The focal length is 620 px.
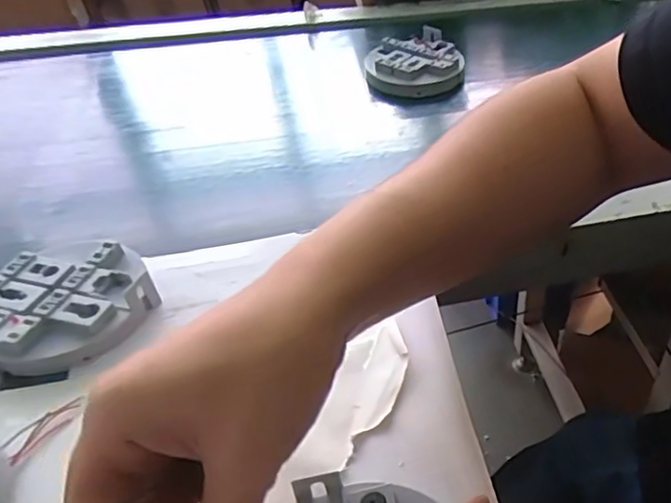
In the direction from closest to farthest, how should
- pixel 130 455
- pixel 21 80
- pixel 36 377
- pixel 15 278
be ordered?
pixel 130 455, pixel 36 377, pixel 15 278, pixel 21 80

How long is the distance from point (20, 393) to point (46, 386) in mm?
13

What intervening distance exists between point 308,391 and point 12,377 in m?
0.236

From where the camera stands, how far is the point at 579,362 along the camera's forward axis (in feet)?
3.392

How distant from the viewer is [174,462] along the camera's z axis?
0.807 ft

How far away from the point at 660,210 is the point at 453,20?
1.465ft

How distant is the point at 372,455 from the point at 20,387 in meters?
0.213

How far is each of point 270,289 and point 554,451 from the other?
306 millimetres

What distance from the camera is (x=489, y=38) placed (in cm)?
79.4

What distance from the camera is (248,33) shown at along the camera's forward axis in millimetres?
800

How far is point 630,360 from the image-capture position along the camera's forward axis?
3.319 ft

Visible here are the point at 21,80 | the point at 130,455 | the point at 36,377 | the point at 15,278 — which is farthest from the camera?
the point at 21,80

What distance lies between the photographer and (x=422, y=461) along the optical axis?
1.043 feet

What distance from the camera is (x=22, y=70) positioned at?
76.0 cm

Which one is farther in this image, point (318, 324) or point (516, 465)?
point (516, 465)

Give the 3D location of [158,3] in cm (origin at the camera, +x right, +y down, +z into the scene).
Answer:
(-59.3, -87.5, 248.4)

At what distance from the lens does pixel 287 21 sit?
32.10 inches

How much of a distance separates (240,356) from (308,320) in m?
0.028

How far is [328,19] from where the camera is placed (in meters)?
0.809

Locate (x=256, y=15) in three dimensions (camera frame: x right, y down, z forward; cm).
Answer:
(-8.4, -28.0, 80.6)

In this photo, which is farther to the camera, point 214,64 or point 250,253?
point 214,64

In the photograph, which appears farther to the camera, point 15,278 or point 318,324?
point 15,278

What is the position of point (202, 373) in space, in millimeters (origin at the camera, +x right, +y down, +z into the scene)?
(-46, 45, 236)
